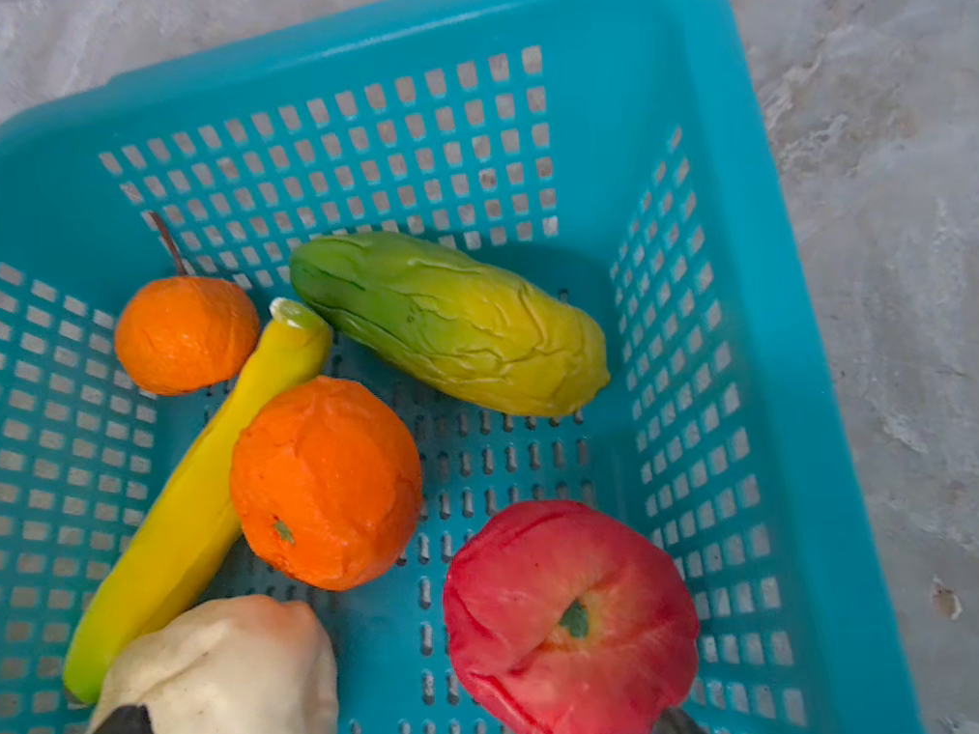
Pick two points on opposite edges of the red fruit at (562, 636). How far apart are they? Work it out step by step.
Actual size ~ 5.8 cm
Edge pixels: (492, 712), (648, 543)
Apparent size = sqrt((648 - 492)**2 + (712 - 543)**2) = 230 px
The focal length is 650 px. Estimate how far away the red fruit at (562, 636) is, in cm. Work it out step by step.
Distance = focal length * actual size / apparent size = 650 * 5.8 / 230 = 16.4 cm
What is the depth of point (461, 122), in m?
0.227
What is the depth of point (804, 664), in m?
0.128
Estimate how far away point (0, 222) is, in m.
0.243
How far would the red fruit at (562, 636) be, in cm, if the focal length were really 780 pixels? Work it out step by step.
Distance = focal length * actual size / apparent size = 780 * 5.8 / 230 = 19.7 cm
